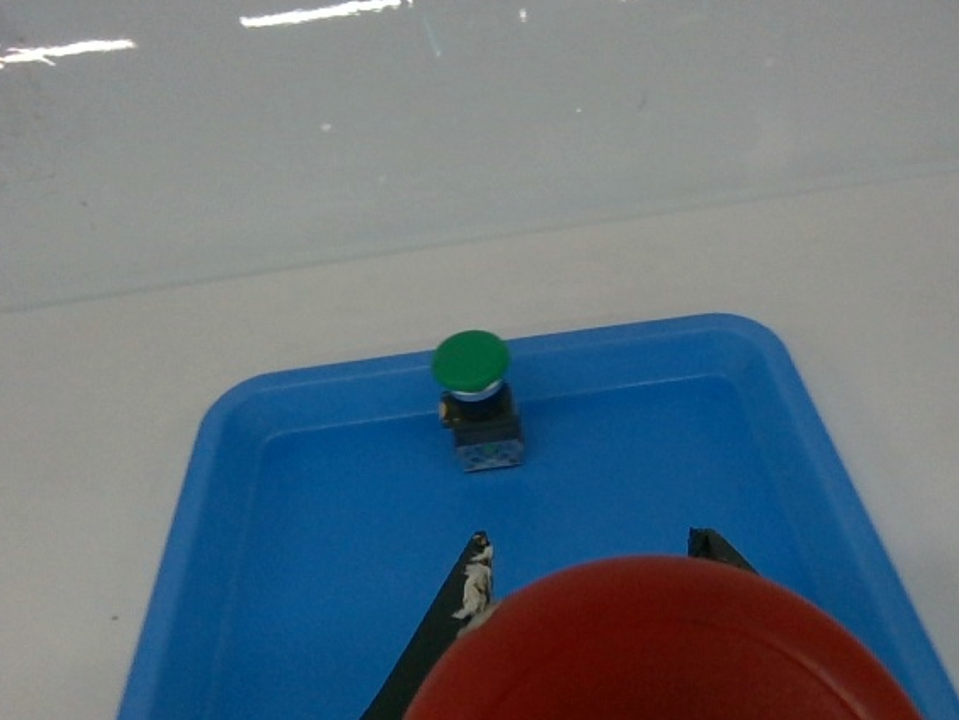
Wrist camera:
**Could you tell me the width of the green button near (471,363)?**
Approximately 0.037 m.

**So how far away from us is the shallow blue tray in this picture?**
Approximately 0.319 m.

